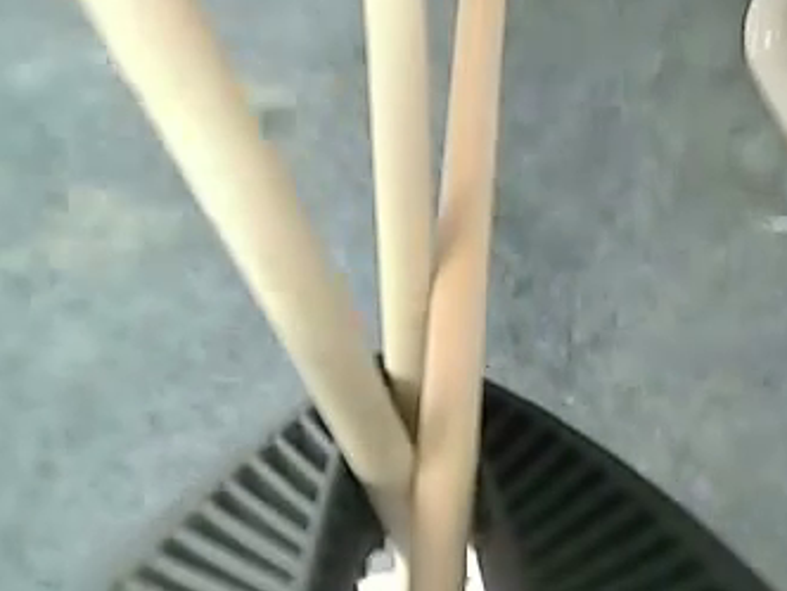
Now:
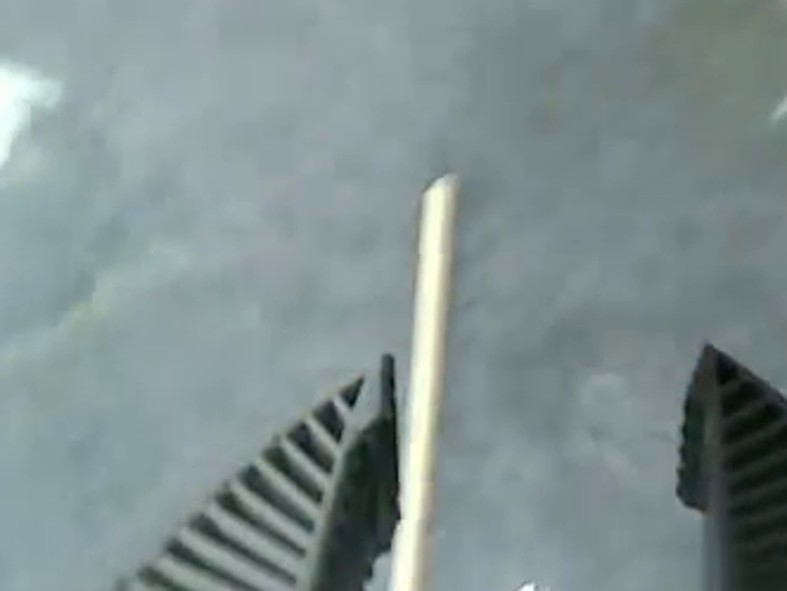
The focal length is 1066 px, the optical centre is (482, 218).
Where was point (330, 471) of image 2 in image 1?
on the gripper
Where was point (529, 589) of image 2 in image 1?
out of view
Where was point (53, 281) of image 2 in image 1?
out of view
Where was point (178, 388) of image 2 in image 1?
out of view
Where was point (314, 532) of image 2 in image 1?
on the gripper
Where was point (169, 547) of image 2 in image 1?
on the gripper
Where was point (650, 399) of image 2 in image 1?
out of view
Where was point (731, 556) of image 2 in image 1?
on the gripper
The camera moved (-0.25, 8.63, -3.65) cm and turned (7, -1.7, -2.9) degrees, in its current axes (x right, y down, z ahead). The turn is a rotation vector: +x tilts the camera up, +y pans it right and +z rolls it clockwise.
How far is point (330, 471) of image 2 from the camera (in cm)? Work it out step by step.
Same point in image 1: it moves with the camera, so can't triangulate
Depth by eye: about 10.9 cm
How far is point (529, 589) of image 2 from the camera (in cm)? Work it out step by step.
Same point in image 1: out of view, so can't triangulate
Depth by eye: about 27.5 cm
